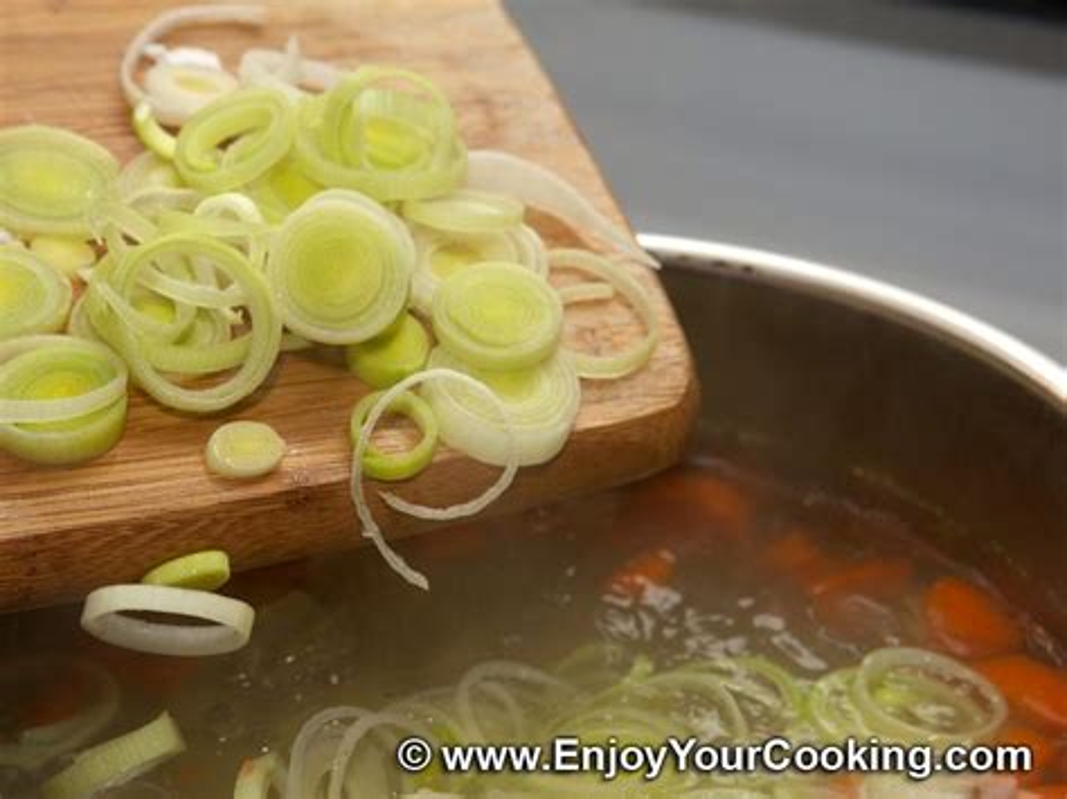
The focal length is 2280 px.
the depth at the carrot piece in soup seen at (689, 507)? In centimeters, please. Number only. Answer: 52.3
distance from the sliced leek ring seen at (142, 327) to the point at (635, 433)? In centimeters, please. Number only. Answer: 9.9
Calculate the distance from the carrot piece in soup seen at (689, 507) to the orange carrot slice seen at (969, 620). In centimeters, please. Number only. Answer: 6.8
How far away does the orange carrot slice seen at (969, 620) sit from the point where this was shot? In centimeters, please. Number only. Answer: 50.2
